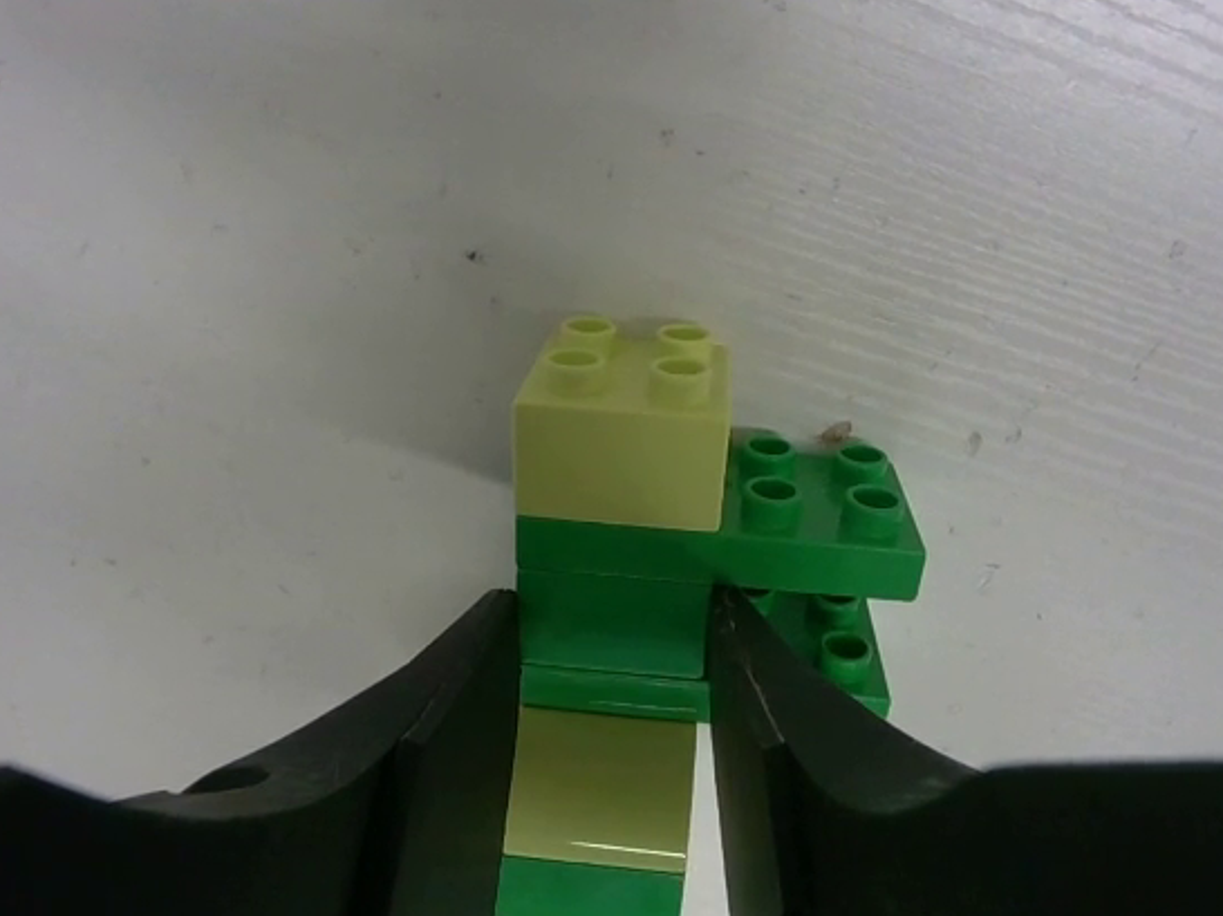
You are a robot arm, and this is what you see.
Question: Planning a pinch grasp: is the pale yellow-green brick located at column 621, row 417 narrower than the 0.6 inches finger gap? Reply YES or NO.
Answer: NO

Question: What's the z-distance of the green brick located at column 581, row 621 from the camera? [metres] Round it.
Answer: Looks like 0.14 metres.

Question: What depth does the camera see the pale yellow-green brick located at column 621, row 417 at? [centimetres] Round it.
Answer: Looks like 13 centimetres.

